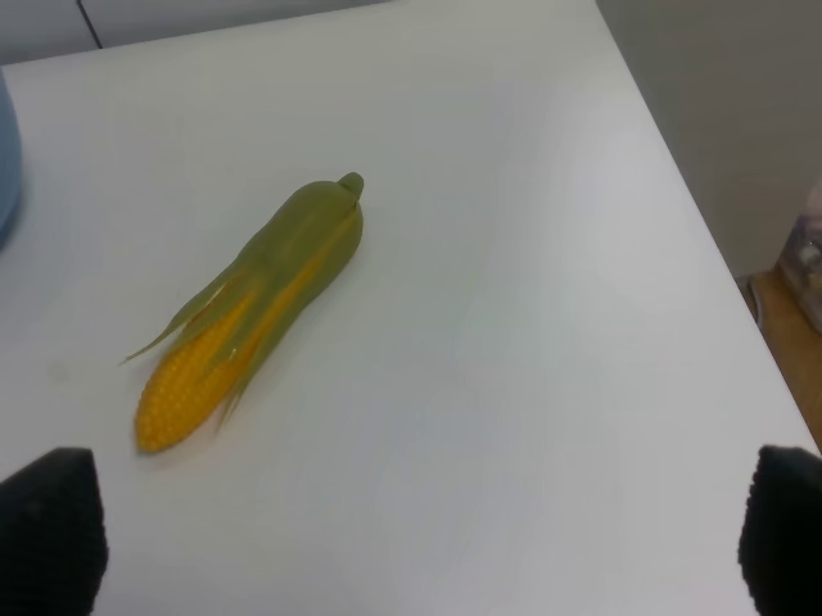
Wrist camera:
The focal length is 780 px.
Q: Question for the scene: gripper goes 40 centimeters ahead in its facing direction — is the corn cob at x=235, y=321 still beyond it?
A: no
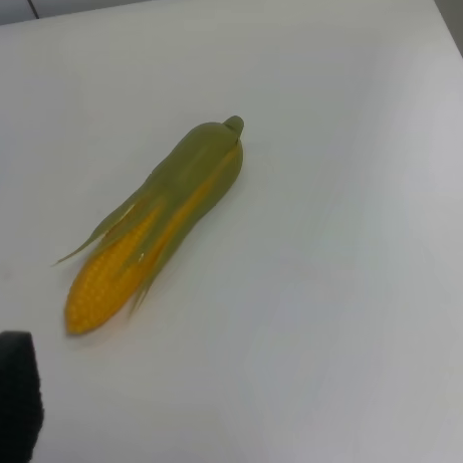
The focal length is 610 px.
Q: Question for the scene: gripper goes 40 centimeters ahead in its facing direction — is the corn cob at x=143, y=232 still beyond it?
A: no
